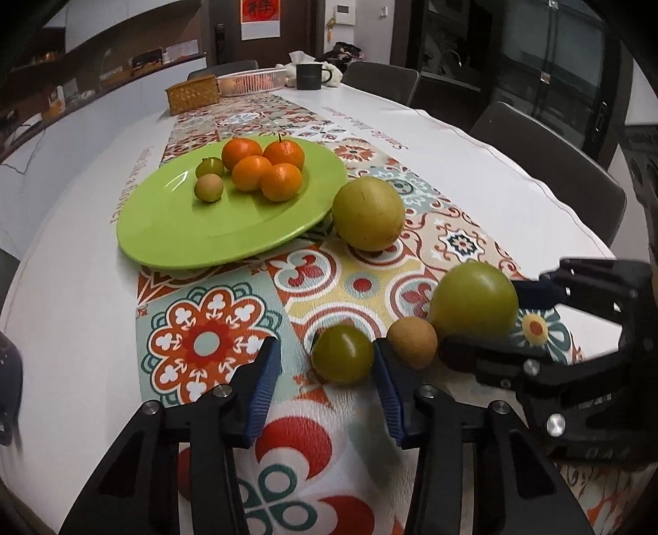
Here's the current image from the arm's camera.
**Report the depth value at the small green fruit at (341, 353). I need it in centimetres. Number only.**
10.5

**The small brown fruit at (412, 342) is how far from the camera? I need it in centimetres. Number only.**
10.6

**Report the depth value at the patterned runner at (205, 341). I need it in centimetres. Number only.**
12.9

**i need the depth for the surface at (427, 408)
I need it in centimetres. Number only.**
6.9

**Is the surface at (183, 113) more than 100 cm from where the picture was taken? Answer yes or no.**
No.

